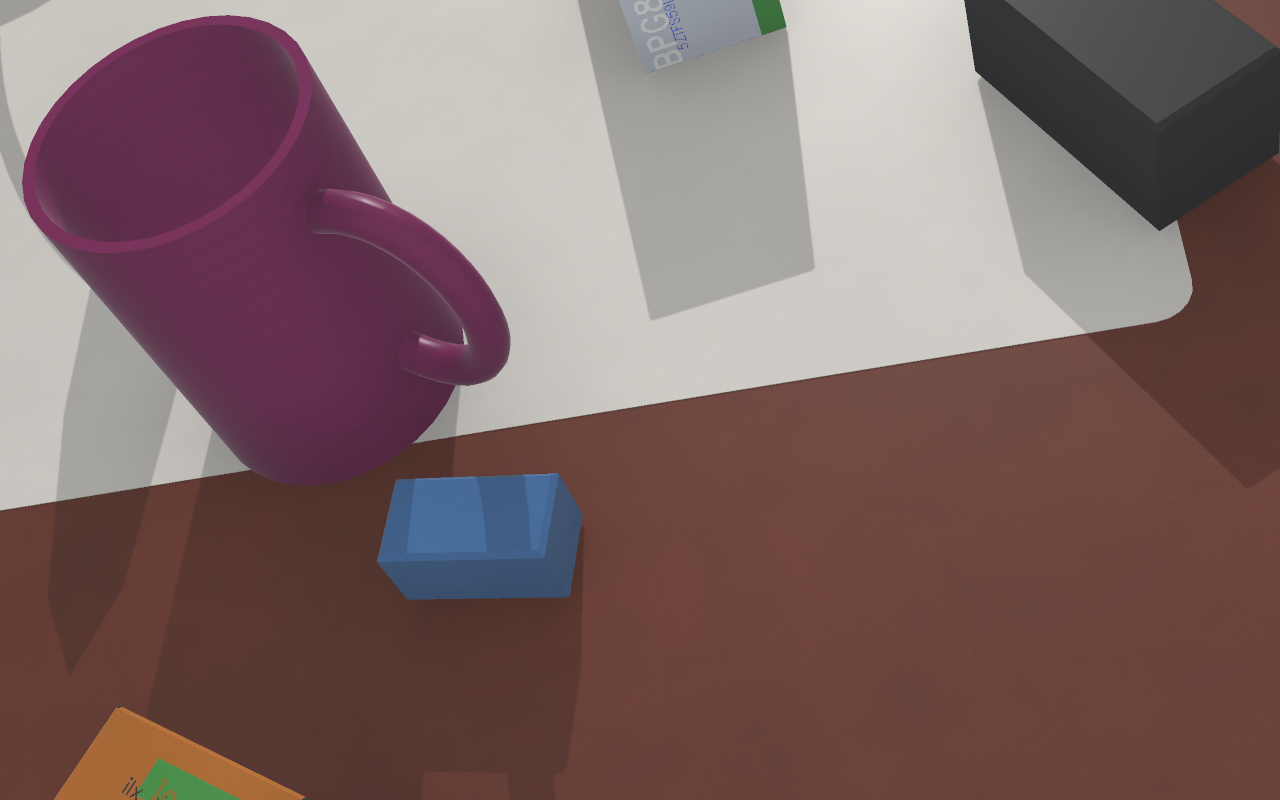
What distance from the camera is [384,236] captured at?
0.364 meters

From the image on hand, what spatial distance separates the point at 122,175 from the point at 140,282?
0.186ft

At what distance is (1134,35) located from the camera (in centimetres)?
39.6

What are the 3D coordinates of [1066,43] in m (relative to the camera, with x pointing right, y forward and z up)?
(0.100, 0.400, 0.084)

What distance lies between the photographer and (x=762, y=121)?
464mm

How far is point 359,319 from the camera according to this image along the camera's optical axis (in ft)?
1.309

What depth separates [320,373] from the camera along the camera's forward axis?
0.401 meters

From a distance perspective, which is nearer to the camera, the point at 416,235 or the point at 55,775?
the point at 416,235

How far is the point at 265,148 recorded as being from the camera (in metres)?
0.429

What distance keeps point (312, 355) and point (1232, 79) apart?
0.716ft

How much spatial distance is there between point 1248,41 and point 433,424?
0.707 ft

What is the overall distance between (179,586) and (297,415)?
5.8 centimetres

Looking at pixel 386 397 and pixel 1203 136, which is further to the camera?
pixel 386 397

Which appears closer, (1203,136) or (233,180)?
(1203,136)

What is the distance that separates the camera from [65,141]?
15.54 inches

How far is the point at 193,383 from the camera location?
0.403m

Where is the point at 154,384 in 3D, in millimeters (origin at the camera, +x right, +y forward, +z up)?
(-134, 470, 4)
